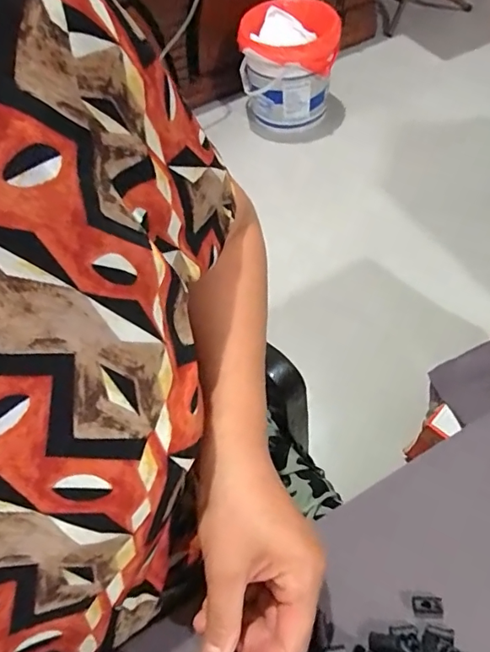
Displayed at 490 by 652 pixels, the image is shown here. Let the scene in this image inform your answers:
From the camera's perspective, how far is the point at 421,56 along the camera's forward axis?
1.71 m

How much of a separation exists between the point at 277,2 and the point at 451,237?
0.94 m

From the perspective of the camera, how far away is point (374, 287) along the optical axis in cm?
104.3

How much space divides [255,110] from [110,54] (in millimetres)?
1370

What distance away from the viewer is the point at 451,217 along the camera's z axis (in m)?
1.62

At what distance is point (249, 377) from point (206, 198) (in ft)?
0.41

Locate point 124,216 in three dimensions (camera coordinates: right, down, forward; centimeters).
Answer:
(-5.7, -5.2, 22.1)

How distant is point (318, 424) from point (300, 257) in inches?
17.18

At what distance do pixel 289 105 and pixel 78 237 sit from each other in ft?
4.41

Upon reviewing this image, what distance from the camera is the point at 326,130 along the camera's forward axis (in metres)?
1.50

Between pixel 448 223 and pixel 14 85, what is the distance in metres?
1.68

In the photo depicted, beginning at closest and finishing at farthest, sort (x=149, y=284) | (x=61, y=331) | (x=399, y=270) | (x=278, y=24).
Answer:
1. (x=61, y=331)
2. (x=149, y=284)
3. (x=399, y=270)
4. (x=278, y=24)

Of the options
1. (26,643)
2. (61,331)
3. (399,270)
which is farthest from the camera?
(399,270)

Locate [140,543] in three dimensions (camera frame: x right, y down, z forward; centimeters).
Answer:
(-5.8, 12.1, 26.5)

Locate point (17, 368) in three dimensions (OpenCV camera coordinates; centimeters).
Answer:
(-9.6, 1.8, 20.0)

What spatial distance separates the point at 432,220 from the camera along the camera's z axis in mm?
1650

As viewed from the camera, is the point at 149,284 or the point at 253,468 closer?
the point at 149,284

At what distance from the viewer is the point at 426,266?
108.2 cm

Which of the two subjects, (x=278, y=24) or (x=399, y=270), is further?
(x=278, y=24)

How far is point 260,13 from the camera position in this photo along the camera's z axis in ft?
4.50

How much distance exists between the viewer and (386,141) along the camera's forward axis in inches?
66.42

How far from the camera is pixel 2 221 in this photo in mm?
181

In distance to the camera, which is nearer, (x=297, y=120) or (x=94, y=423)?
(x=94, y=423)
